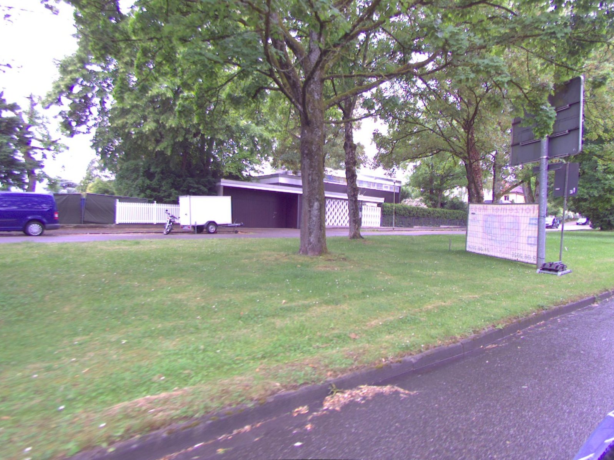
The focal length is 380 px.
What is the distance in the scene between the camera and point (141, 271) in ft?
25.7

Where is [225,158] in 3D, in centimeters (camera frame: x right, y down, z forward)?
(-740, -630, 3498)

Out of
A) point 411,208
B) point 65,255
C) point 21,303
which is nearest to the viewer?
point 21,303

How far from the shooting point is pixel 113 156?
2517 centimetres

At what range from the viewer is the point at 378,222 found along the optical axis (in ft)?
131

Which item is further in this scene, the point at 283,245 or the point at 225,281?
the point at 283,245

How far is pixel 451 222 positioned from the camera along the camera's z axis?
5036 centimetres

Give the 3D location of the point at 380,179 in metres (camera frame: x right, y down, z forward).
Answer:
(9.58, -6.36, 49.29)

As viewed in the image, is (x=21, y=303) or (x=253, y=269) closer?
(x=21, y=303)

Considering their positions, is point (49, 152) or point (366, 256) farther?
point (49, 152)

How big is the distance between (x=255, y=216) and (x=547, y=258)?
900 inches

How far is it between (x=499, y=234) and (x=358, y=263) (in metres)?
5.98

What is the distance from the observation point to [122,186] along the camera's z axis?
24.4 meters

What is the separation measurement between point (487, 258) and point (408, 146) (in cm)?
911

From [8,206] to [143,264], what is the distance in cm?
1108

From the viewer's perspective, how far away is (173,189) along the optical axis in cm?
2458

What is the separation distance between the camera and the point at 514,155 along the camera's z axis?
12.2 metres

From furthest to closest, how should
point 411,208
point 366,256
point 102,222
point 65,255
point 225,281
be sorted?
point 411,208 → point 102,222 → point 366,256 → point 65,255 → point 225,281

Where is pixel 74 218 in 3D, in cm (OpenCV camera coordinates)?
(-1304, -62, 2166)

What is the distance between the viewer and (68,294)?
242 inches

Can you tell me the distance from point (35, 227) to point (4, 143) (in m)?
5.54

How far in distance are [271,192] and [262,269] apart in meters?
24.6

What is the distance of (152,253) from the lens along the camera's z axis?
983 cm
